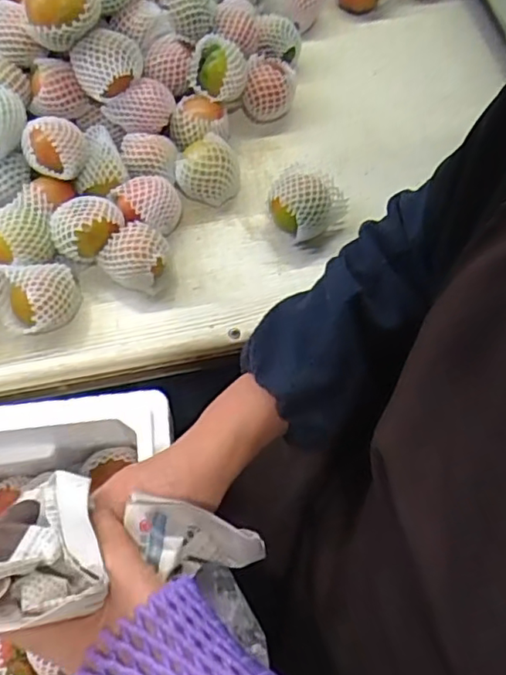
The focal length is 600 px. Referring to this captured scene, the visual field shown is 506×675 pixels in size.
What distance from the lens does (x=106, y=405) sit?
50.5 cm

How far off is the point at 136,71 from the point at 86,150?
90 millimetres

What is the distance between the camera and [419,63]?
66.8 centimetres

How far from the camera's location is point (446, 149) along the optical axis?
618 millimetres

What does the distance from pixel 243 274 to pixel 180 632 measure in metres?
0.329

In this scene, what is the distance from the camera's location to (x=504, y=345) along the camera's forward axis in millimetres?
258

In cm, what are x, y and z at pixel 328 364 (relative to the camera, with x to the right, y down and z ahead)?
(5.2, 1.8, 41.5)

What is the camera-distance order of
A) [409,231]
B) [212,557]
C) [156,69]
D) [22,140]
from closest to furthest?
[212,557] → [409,231] → [22,140] → [156,69]

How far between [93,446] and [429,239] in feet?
1.152

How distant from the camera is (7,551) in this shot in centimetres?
35.8

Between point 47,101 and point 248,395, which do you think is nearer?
point 248,395

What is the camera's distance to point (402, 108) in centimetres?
64.4

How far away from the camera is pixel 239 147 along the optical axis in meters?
0.627

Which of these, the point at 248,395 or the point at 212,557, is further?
the point at 248,395

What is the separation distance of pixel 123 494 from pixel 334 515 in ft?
0.613

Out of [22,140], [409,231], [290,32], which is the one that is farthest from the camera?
[290,32]

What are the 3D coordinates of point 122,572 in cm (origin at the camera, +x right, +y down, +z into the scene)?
(-7.4, 13.4, 34.4)

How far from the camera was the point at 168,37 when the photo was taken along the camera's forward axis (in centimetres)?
58.8

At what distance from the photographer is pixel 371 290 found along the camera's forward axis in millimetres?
431

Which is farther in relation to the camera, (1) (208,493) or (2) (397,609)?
(1) (208,493)

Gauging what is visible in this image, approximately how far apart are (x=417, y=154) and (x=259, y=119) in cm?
17.0

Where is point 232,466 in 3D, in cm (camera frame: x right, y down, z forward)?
(-1.4, 8.9, 41.2)

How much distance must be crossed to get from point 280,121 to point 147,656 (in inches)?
20.63
